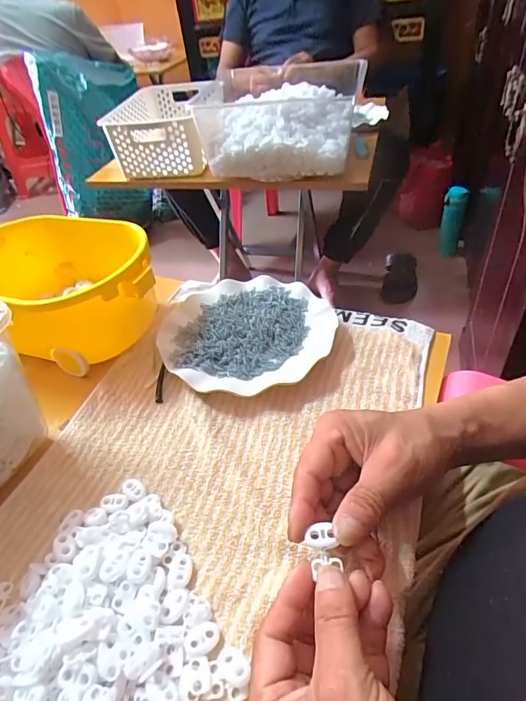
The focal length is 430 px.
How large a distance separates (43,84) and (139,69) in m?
0.864

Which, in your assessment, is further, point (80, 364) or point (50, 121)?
point (50, 121)

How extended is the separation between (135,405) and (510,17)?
4.454ft

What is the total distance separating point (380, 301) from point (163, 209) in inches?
40.43

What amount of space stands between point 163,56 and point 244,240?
0.962 m

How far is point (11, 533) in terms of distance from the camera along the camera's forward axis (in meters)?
0.344

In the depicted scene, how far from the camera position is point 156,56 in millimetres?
2037

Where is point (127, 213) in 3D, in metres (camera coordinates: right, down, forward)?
(-0.542, -0.548, 1.721)

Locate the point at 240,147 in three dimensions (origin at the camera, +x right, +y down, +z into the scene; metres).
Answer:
(-0.040, -0.368, 0.781)

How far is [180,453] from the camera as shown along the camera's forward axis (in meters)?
0.380

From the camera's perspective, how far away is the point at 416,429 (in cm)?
28.5

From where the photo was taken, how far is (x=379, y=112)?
1048 mm

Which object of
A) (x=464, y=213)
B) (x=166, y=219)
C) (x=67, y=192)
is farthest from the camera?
(x=166, y=219)

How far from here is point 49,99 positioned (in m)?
1.403

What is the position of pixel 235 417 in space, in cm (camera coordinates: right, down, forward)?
(-2.5, 6.3, 40.4)

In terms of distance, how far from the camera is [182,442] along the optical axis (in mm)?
390

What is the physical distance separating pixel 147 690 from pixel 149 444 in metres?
0.184

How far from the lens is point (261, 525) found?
1.052ft

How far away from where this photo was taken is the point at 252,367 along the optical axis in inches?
17.08

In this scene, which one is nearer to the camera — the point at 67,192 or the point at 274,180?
the point at 274,180

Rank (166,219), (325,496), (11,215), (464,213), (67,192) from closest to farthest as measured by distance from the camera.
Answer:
1. (325,496)
2. (464,213)
3. (67,192)
4. (166,219)
5. (11,215)

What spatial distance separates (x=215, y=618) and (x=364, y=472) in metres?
0.137
